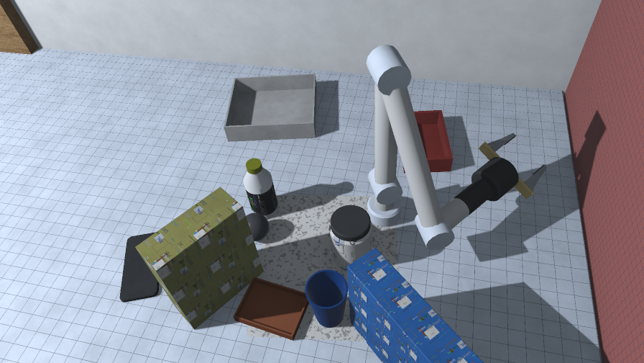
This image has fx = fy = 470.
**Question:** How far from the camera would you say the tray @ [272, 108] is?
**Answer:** I'd estimate 1220 mm.

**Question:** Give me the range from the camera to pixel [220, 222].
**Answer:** Somewhere near 738 mm.

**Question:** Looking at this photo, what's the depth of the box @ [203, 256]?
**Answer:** Roughly 752 mm from the viewpoint.

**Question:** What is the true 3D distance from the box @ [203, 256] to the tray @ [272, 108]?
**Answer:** About 563 mm.

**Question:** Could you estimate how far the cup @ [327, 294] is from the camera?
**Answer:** Roughly 839 mm from the viewpoint.

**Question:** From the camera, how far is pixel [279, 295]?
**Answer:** About 872 mm from the camera.

